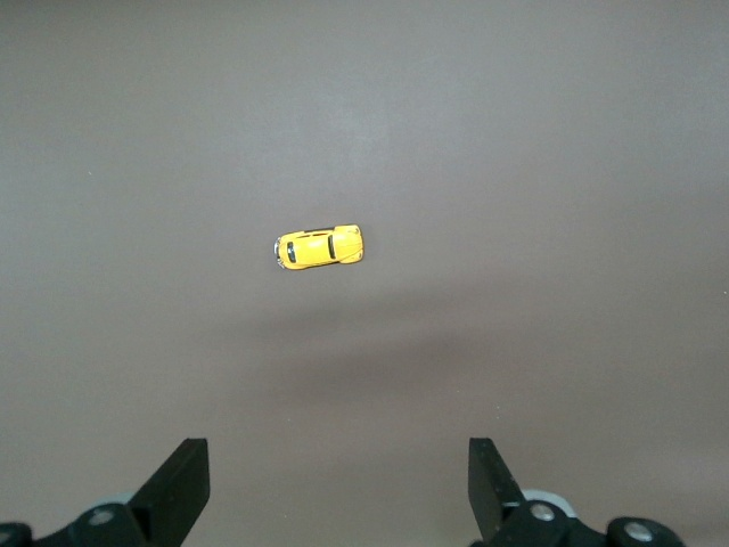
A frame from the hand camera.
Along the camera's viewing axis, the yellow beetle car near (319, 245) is 53.9 cm out.
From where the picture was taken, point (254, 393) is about 60.3 cm away.
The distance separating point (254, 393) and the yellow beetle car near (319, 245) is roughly 22.9 cm.
